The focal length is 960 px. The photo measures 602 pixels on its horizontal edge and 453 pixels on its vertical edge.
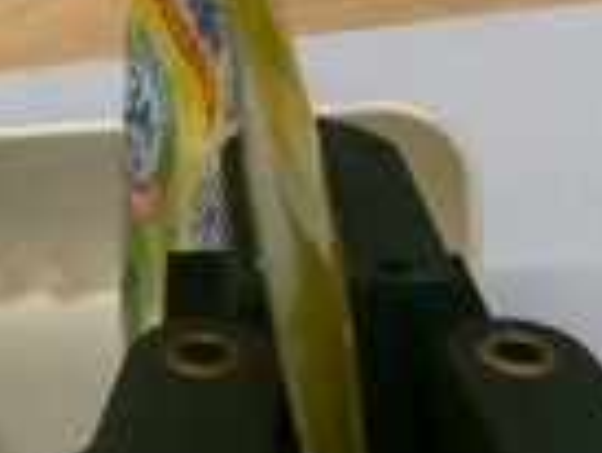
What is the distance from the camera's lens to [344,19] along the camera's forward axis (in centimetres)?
39.8

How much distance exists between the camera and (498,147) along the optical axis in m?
0.334

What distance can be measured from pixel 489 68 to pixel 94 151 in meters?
0.157

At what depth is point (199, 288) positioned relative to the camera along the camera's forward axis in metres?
0.092

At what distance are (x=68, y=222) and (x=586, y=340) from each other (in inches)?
6.39

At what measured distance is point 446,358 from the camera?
73 mm

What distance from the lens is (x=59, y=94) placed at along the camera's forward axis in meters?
0.384

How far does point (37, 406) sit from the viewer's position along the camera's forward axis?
319 mm

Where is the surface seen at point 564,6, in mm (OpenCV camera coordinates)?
(96, -81, 355)

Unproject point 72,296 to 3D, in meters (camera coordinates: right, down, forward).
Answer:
(-0.080, 0.024, 0.331)

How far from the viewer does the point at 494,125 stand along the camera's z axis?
0.337 m

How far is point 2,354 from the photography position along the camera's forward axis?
0.330 metres

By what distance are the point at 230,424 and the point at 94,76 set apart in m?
0.336

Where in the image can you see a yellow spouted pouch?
(204,24)
